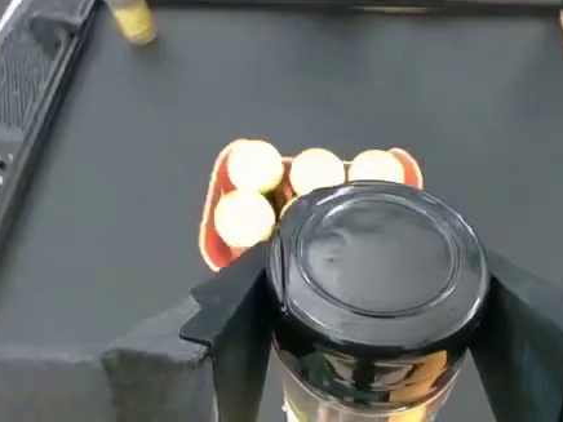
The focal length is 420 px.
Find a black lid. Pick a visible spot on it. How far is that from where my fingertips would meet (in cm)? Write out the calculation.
Where the fingertips would meet: at (365, 267), depth ~ 11.0 cm
Black lid: at (378, 275), depth ~ 8.2 cm
Ahead = object depth - fingertip depth = 8.2 - 11.0 = -2.8 cm
Right of the fingertips ~ 0.0 cm
Down from the fingertips ~ -0.3 cm
Distance = sqrt(ahead**2 + right**2 + down**2) = sqrt((-2.8)**2 + 0.0**2 + (-0.3)**2) = 2.8 cm
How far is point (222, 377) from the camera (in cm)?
6.5
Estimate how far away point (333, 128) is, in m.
0.535
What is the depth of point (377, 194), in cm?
9.7
